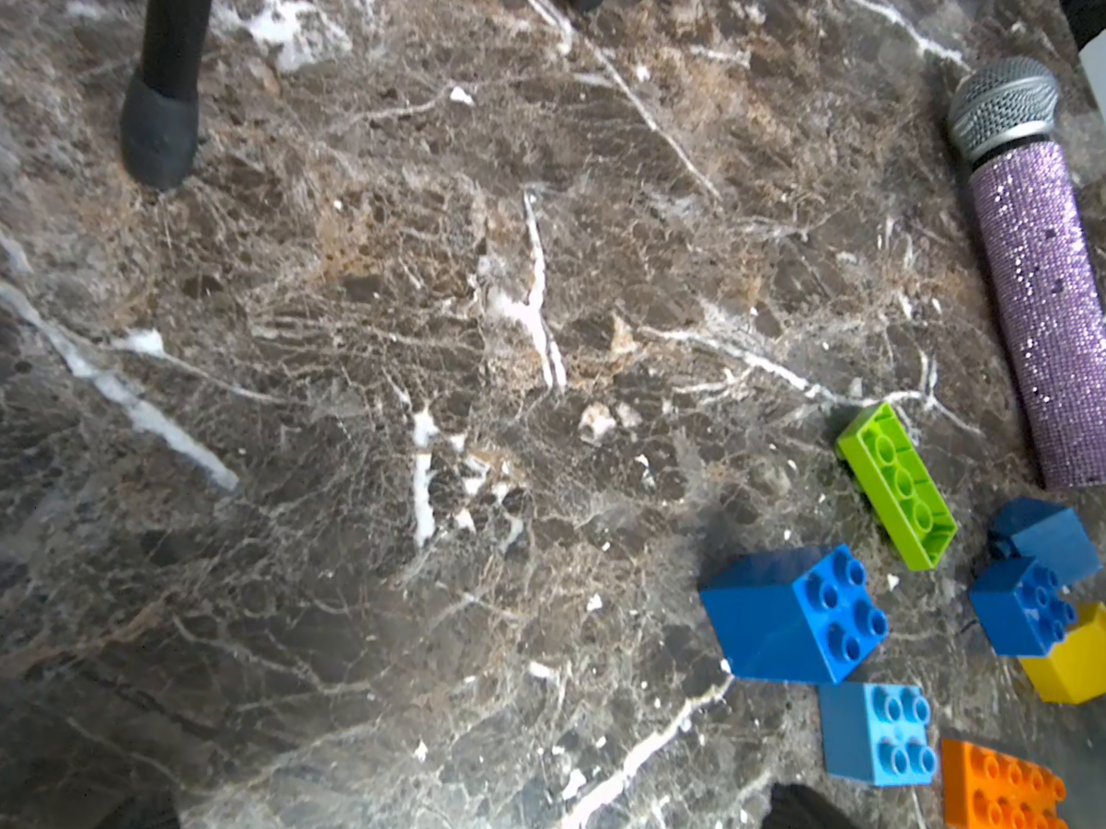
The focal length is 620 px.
Which way do you tap the blue brick @ 800,622, left or right in this view, to open the gap between it and the microphone @ 1002,108? Answer: left
For a loop over y counting up from 0 in top-left-origin pixel coordinates, which is reached first, the orange brick @ 1002,794 or the blue brick @ 800,622? Answer: the blue brick
Treating the picture as a map oriented with south at the top, which is further south: the blue brick @ 800,622 or the orange brick @ 1002,794? Answer: the blue brick
Would the microphone @ 1002,108 need a longer hook than the blue brick @ 800,622 to pull it in to the camera? Answer: yes
Ignoring the half of the frame that the blue brick @ 800,622 is in, which half remains to look at, right or left? Answer: left
